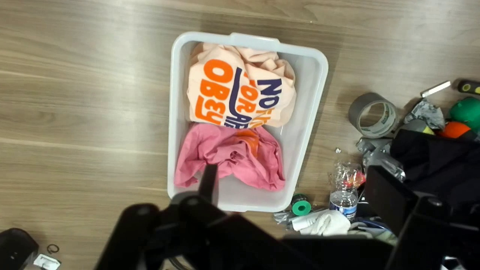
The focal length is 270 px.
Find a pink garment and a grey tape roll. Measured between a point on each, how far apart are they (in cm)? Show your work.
Pink garment: at (244, 150), depth ≈ 59.4 cm
Grey tape roll: at (374, 131), depth ≈ 60.3 cm
Offset in the image plane ≈ 28.8 cm
Depth offset = 60.3 − 59.4 = 0.9 cm
Distance = √(offset in the image plane² + depth offset²) = √(28.8² + 0.9²) = 28.8 cm
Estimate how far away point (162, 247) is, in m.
0.111
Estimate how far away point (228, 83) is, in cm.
50.1
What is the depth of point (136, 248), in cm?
8.7
